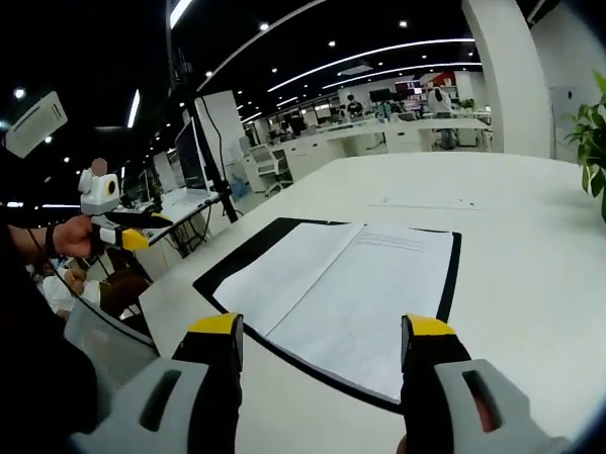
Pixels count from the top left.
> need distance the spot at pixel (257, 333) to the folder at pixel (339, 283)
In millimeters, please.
143 millimeters.
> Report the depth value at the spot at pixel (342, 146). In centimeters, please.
288.4 centimeters.
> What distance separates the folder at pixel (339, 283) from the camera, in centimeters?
31.1 centimeters.
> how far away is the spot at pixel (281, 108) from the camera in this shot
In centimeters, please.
534.0 centimeters.
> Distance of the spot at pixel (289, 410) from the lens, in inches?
6.5 inches.
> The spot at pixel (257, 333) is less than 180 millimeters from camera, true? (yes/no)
No.
